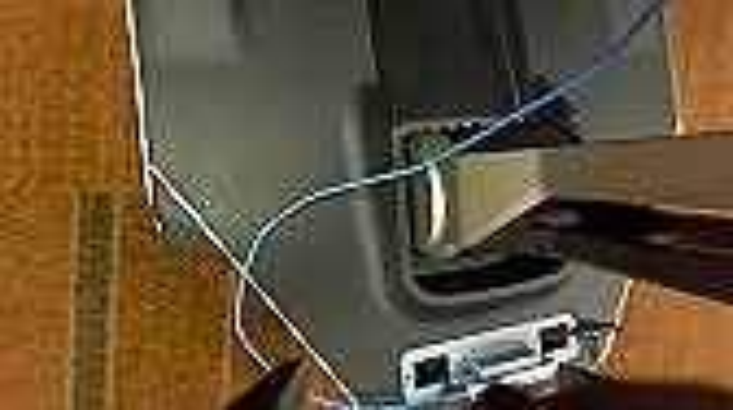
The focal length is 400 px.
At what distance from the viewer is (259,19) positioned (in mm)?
388

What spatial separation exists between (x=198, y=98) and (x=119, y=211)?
363 millimetres

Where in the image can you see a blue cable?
[329, 194]

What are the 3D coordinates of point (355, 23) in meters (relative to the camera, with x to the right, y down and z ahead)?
(-0.011, -0.188, 0.410)

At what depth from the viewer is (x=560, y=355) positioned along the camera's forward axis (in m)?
0.454

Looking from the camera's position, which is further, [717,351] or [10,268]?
[717,351]

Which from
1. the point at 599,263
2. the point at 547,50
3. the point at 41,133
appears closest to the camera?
the point at 599,263

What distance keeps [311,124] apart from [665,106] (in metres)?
0.479

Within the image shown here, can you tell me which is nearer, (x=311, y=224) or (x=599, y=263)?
(x=599, y=263)

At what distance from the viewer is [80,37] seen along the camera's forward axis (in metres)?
0.594

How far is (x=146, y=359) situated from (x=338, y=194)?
1.678ft

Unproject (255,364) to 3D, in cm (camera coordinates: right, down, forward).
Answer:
(-19.9, 28.5, 70.9)

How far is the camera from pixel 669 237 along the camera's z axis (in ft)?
0.696

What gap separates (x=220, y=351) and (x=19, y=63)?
0.539 m

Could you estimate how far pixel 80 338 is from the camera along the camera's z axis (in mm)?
632

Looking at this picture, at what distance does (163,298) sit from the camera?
2.157ft

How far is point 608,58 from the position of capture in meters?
0.486

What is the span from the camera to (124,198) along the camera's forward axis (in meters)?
0.628
